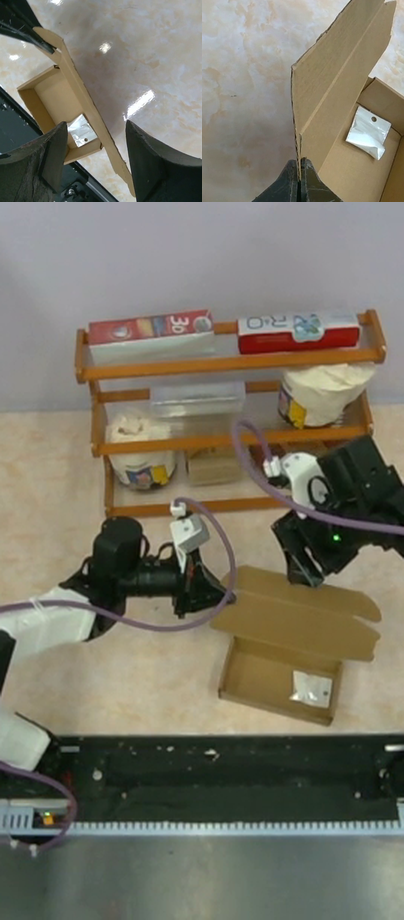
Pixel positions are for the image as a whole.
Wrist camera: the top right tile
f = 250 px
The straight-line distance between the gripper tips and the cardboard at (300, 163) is 1.5 centimetres.
